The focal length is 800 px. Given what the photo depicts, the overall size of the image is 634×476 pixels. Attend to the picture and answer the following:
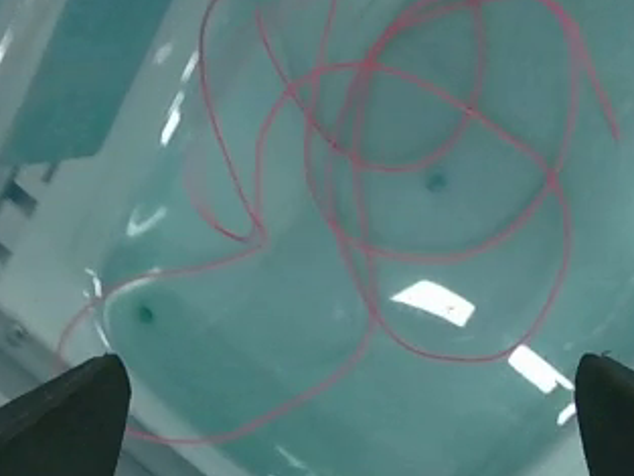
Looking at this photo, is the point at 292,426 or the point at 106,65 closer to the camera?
the point at 106,65

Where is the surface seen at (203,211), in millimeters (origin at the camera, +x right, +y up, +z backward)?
(-44, 10, -314)

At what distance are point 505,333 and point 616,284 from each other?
43 mm

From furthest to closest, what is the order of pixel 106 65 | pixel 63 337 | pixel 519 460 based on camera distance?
pixel 63 337 → pixel 519 460 → pixel 106 65

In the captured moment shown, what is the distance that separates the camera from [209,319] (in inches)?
12.78

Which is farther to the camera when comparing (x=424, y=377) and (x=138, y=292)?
(x=138, y=292)

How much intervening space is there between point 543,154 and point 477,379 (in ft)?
0.286

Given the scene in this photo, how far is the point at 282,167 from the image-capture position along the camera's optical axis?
0.982ft

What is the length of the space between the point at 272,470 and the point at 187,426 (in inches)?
1.63

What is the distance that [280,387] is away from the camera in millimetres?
322

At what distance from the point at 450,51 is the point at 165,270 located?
14.2 cm

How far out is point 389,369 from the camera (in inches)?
12.01

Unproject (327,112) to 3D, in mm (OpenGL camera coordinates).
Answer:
(4, 45, -289)

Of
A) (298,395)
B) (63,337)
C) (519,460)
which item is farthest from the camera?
(63,337)

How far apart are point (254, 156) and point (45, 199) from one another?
0.097 metres

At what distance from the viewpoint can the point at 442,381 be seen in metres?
0.299

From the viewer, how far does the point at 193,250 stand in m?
0.320

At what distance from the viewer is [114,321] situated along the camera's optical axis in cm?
34.0

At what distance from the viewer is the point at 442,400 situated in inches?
11.84

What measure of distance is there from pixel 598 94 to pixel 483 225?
5.9 centimetres

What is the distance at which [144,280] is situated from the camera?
0.330 metres

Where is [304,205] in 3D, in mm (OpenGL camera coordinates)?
(-4, 12, -300)

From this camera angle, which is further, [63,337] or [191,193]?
[63,337]
